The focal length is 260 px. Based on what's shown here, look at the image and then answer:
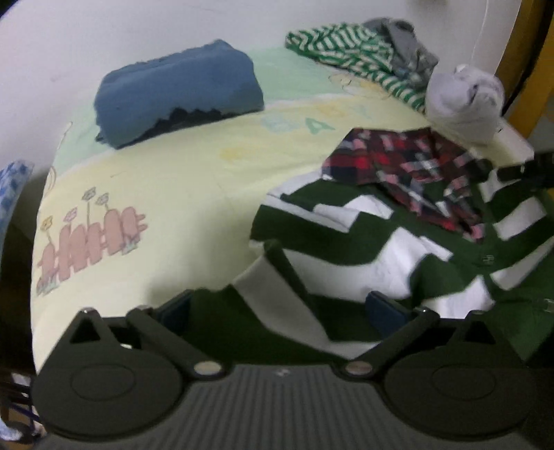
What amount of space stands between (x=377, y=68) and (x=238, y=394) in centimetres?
50.1

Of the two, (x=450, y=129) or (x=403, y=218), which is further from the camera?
(x=450, y=129)

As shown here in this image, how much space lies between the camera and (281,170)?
0.757 ft

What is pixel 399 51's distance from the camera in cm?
34.2

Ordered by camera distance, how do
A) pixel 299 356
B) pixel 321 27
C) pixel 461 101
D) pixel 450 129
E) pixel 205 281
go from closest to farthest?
pixel 299 356 → pixel 205 281 → pixel 461 101 → pixel 450 129 → pixel 321 27

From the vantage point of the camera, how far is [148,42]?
0.987 feet

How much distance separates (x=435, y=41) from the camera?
536 millimetres

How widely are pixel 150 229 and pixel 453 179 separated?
0.30 meters

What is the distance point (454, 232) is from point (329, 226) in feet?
0.40

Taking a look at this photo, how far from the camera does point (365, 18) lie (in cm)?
42.0

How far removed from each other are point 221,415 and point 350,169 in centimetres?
21.3

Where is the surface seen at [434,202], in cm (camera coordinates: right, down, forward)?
(14.2, -2.6, 21.4)

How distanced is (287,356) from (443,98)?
39.4 centimetres

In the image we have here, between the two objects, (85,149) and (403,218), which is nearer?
(403,218)

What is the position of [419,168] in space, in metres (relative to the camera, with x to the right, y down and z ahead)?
(0.147, -0.067, 0.247)

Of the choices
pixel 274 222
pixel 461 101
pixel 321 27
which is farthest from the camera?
pixel 321 27

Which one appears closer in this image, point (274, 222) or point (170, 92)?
point (274, 222)

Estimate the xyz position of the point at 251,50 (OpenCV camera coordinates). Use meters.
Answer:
(-0.065, -0.349, 0.406)

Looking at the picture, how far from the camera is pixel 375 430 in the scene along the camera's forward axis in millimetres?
37

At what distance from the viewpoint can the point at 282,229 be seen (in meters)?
0.18

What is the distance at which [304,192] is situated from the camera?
0.673ft

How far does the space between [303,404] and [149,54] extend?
1.635 ft

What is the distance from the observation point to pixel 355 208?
19.4cm
